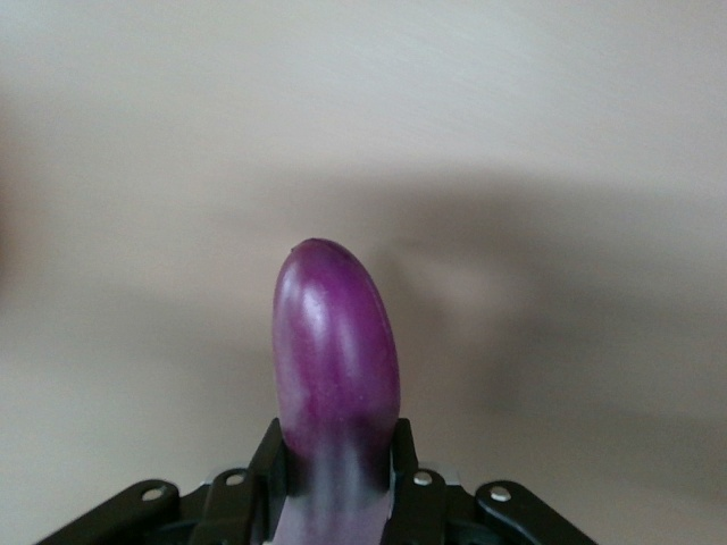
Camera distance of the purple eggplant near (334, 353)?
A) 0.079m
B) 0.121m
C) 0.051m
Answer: B
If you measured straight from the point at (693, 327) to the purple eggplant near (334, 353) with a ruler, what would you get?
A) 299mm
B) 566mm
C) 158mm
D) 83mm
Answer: C
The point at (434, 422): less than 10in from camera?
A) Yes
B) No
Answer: A
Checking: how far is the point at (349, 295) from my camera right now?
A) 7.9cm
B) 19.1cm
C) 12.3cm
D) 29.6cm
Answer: C
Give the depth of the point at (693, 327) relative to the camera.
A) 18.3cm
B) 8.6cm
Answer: A
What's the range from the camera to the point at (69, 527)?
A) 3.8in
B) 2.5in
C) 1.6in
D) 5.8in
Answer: A
